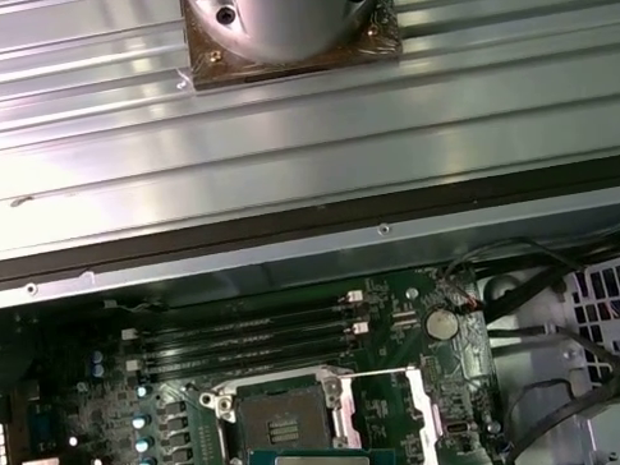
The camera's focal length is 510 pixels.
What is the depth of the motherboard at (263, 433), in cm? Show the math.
Physical size: about 28.4 cm
Opposite edges: (56, 455), (499, 410)
Apparent size = sqrt((499 - 56)^2 + (455 - 410)^2) = 445 px
Distance from the camera = focal length * physical size / apparent size = 510 * 28.4 / 445 = 32.5 cm
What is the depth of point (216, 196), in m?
0.375
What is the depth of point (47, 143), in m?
0.386
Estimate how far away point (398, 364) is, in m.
0.333
